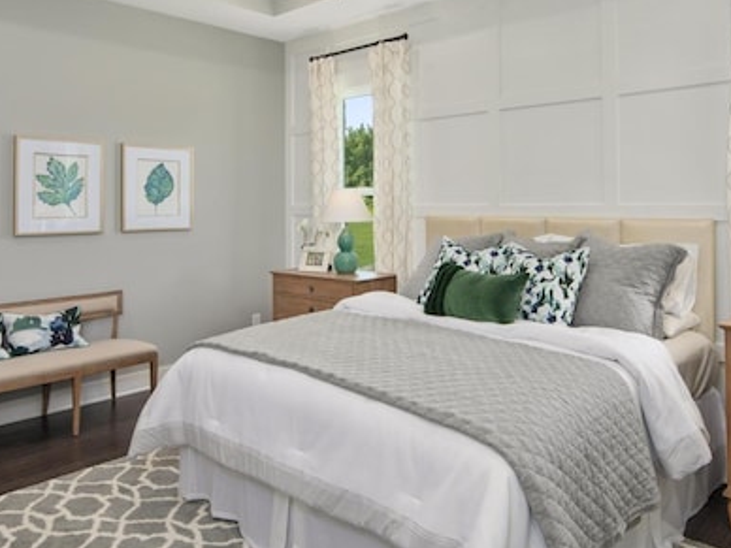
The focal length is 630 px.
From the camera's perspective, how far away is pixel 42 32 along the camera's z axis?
4119 millimetres

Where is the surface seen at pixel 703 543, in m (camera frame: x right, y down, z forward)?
(1.31, 1.04, 2.42)

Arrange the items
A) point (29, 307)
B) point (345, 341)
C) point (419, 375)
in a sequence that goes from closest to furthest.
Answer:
point (419, 375) → point (345, 341) → point (29, 307)

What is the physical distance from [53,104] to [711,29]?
3.93 metres

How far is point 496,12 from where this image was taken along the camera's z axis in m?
3.88

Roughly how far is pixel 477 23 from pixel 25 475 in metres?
3.61

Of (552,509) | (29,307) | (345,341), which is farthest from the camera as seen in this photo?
(29,307)

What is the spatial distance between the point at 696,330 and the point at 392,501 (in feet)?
6.64

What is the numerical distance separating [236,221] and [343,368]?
126 inches

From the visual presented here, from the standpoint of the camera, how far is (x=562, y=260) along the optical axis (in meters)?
2.93

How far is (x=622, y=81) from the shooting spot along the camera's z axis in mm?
3328

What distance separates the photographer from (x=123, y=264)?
15.1 ft

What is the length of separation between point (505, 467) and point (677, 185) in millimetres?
2221

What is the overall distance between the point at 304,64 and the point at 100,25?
1597 millimetres

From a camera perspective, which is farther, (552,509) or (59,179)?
(59,179)

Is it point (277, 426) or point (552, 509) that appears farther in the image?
point (277, 426)

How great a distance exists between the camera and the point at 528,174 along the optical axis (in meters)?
3.80

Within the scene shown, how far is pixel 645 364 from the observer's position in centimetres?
226

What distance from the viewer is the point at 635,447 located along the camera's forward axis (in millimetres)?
2016

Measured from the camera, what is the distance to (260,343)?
2.68 metres

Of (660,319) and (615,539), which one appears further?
(660,319)

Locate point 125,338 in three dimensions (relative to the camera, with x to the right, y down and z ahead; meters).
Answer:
(-1.69, 0.45, 4.65)

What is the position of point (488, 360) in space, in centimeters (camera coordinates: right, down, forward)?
(46, 32, 231)
